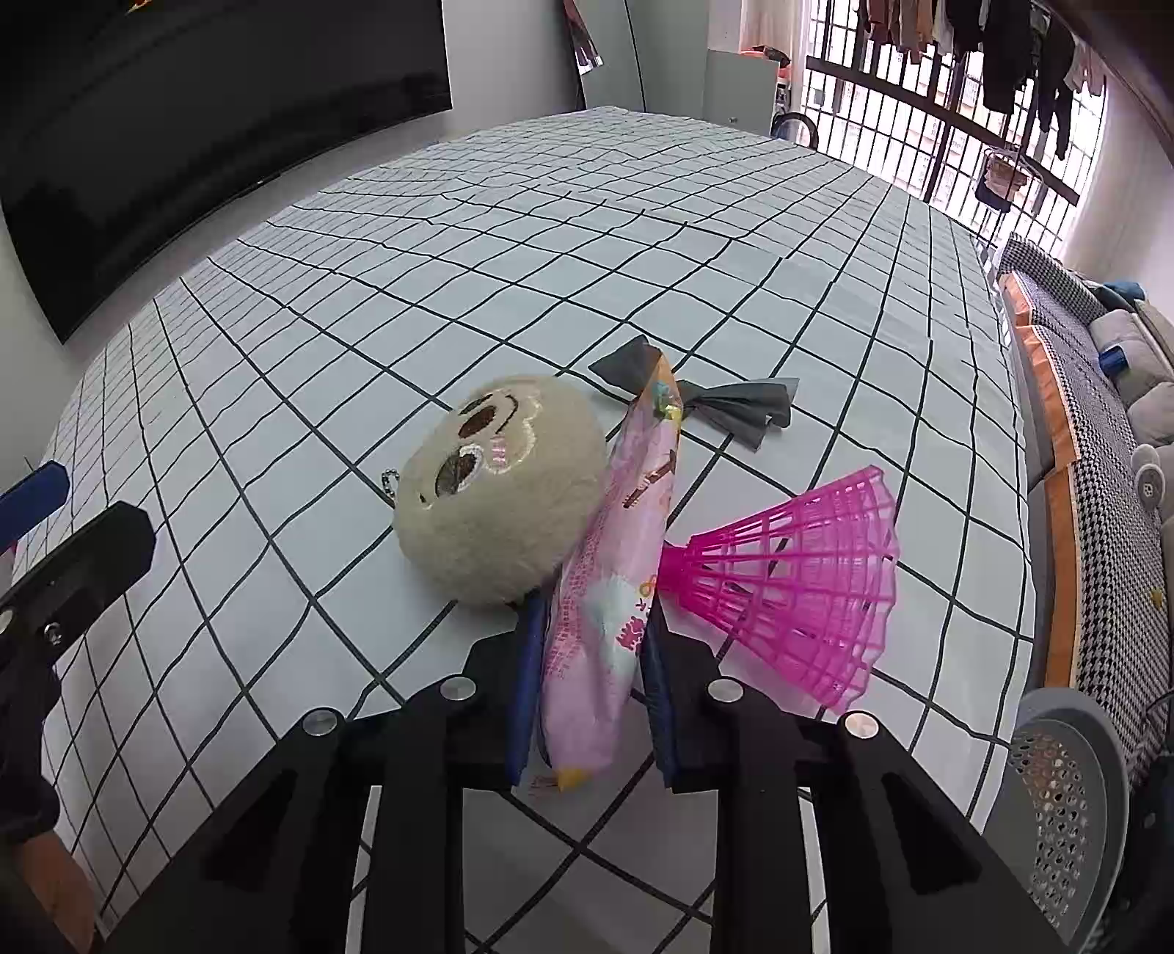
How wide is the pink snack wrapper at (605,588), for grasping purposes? Probably around 2.4 cm.
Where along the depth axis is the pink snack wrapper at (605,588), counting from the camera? The pink snack wrapper at (605,588) sits about 10.4 cm away.
